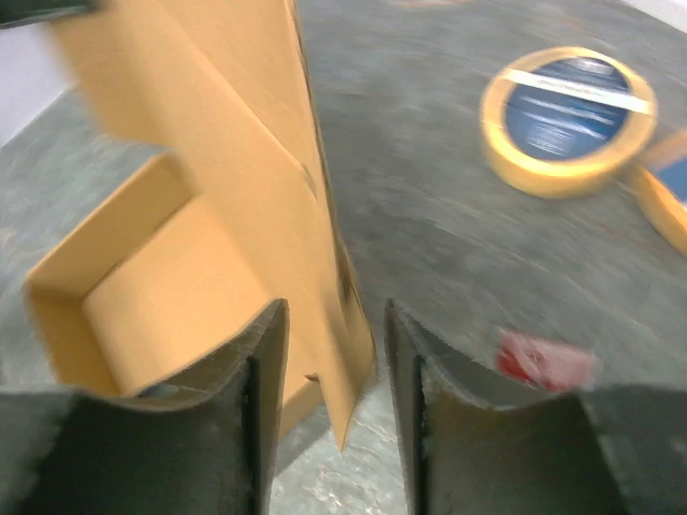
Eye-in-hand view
For this image, determine the depth of point 73,299. Measure in meters. No need to be exact. Answer: 0.43 metres
Is the separation between point 634,156 and the camera under 0.8 metres? Answer: Yes
Report the depth value at point 441,152. Measure in meters. No need to be exact. Answer: 0.37 metres
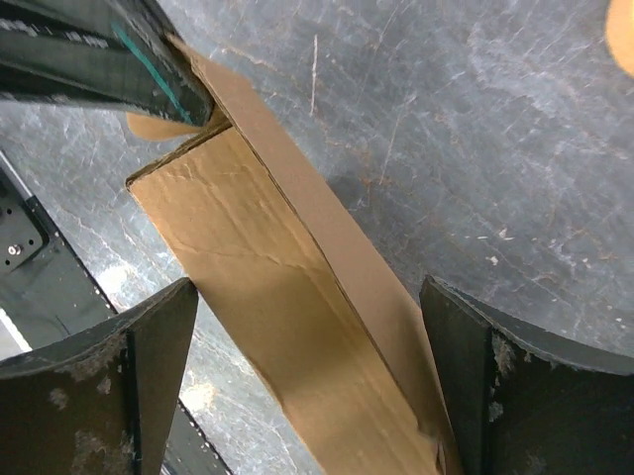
For this image, determine the depth of point 364,427. Measure in meters. No need to be exact. Answer: 0.14 metres
Is the separation between point 89,385 and the camera under 0.04 metres? Answer: No
Report the depth value at point 526,349. Measure in meters. No need to be exact. Answer: 0.08 metres
